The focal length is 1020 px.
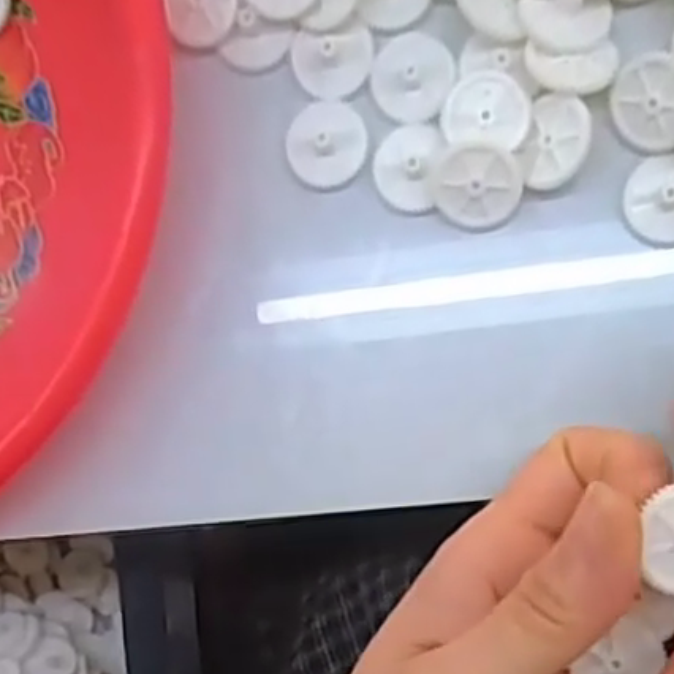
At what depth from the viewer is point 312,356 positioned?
0.270m

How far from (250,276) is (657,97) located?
0.353 ft

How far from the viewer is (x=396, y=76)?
0.271 m

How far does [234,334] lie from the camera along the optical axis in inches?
10.65

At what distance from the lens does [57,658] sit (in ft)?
1.479

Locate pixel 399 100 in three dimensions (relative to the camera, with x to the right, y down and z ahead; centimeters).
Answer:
(1.6, -5.8, 27.0)

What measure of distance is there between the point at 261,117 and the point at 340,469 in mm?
94

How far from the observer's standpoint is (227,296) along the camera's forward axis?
0.890 ft

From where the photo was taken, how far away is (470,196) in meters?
0.260

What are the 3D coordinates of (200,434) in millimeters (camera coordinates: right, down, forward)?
(-36, 27, 273)

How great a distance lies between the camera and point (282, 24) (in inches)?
10.98

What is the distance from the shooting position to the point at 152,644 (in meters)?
0.383

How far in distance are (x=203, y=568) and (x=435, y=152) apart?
0.862ft

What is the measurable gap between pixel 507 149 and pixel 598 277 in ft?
0.128

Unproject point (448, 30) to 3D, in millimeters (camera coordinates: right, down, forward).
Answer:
(28, -74, 269)

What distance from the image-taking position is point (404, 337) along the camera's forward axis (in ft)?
0.879

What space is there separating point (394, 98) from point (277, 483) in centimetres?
10.4
